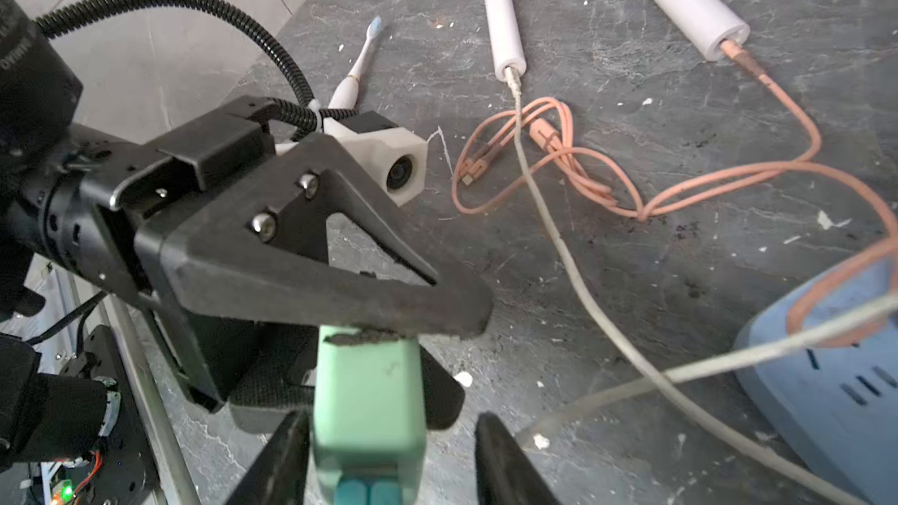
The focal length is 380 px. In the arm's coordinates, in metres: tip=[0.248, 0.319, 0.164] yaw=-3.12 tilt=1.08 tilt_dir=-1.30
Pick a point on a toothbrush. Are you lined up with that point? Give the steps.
Toothbrush: pixel (700, 15)
Where the gripper would land if it went straight down: (398, 429)
Offset right in the picture ≈ 0.163 m
Offset up in the picture ≈ 0.231 m
Picture right, in the arm's axes = (cos(yaw), sin(yaw)) = (cos(-3.12), sin(-3.12)) = (-1.000, -0.022)
Picture up, in the arm's axes = (-sin(yaw), cos(yaw)) = (0.022, -1.000)
Move = offset right × picture right + offset up × picture up = 0.163 × (-1.000, -0.022) + 0.231 × (0.022, -1.000) = (-0.158, -0.235) m
Target = tip + move = (0.248, 0.319) + (-0.158, -0.235) = (0.090, 0.084) m
Distance to move = √((-0.158)² + (-0.235)²) = 0.283 m
Lined up (within 0.02 m)? 0.283 ≥ 0.02, so no
